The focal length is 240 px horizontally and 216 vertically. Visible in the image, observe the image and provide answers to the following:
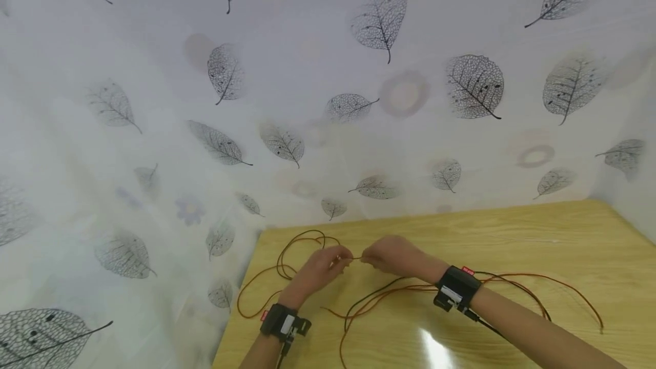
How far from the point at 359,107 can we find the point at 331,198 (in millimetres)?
315

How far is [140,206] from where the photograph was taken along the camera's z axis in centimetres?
46.3

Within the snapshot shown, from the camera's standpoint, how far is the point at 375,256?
50.2 cm

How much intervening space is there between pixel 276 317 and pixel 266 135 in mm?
420

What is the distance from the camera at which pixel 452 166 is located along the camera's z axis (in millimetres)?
607

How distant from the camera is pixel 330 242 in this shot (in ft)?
2.424

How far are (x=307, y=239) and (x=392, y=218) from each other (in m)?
0.271

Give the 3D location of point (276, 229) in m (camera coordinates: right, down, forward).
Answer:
(-0.175, 0.169, 0.812)

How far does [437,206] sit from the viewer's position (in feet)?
2.311

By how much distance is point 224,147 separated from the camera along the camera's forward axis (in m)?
0.595

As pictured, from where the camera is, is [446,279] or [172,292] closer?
[446,279]

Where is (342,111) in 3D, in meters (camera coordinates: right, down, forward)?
(0.029, -0.174, 0.519)

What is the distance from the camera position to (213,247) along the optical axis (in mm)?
653

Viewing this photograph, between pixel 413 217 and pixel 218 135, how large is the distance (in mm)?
586

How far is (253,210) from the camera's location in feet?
2.517

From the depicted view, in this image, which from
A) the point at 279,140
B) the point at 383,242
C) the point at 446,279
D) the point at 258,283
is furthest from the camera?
the point at 258,283

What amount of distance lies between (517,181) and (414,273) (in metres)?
0.430

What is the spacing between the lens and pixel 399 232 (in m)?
0.698

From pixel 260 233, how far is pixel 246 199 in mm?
168

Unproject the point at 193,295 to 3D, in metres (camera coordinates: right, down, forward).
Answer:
(-0.302, 0.275, 0.541)

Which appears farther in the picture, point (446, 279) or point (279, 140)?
point (279, 140)

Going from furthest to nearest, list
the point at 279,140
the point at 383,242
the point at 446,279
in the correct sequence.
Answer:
the point at 279,140 > the point at 383,242 > the point at 446,279
